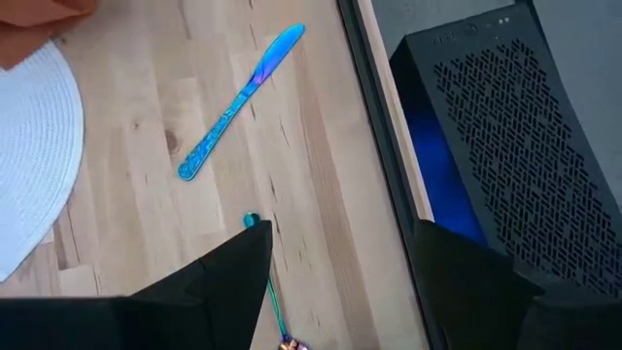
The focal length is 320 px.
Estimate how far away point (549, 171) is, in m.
0.523
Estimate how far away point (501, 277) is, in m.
0.065
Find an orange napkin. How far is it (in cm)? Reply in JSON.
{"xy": [33, 18], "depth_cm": 33.8}
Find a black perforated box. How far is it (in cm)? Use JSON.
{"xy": [523, 197], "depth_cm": 51.6}
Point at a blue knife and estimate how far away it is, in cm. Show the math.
Position in the image: (286, 40)
Endpoints: (180, 178), (298, 24)
Apparent size = √((298 - 180)² + (178 - 24)²) = 194 px
Real size ≈ 22.4 cm
Distance = focal length × real size / apparent size = 320 × 22.4 / 194 = 36.9 cm
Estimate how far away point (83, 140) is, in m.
0.338
